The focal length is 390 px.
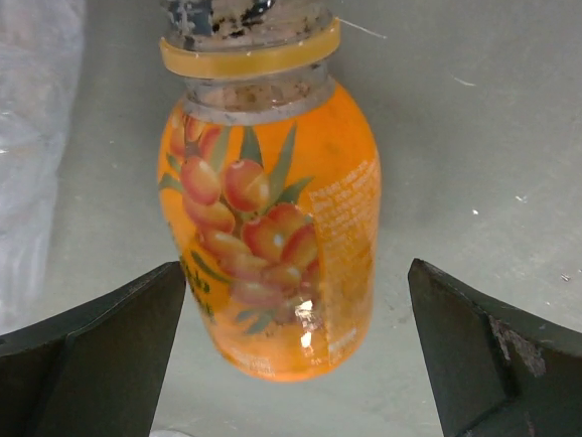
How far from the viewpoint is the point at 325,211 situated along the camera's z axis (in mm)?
94

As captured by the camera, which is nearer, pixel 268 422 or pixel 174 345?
pixel 174 345

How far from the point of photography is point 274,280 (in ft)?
0.327

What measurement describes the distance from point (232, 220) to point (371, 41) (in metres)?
0.070

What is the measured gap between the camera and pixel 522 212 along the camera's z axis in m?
0.152

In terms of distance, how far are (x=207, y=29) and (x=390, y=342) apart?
0.189 m

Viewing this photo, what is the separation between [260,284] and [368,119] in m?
0.070

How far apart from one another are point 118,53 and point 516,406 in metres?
0.147

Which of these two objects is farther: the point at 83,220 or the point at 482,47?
the point at 83,220

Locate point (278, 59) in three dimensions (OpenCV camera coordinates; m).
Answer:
(-0.003, -0.034, 0.083)

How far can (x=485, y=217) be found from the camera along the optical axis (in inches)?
6.11

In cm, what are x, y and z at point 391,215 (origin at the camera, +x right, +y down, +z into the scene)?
(4.1, -0.1, 16.0)

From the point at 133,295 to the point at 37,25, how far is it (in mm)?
95

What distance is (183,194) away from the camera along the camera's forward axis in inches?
3.88

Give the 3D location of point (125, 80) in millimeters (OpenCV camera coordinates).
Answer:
(-57, -48, 135)

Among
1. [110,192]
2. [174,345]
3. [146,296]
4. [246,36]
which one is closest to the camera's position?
[246,36]

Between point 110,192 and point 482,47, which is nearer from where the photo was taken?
point 482,47

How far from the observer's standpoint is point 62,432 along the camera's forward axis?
0.243 ft

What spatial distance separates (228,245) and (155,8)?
78 millimetres

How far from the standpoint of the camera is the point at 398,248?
17.1cm

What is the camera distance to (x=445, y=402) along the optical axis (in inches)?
4.32

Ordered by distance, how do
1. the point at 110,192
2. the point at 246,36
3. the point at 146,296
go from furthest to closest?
the point at 110,192 → the point at 146,296 → the point at 246,36

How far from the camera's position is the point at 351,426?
0.294m
